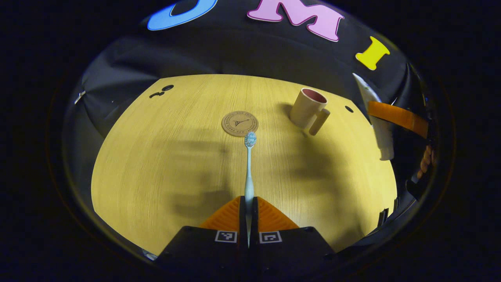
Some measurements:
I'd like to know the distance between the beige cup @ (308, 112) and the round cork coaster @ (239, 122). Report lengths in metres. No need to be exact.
0.18 m
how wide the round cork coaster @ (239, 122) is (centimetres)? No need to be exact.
9 cm
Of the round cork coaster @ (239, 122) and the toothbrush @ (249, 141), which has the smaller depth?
the toothbrush
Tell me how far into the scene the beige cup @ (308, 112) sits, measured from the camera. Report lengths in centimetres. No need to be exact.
28 cm
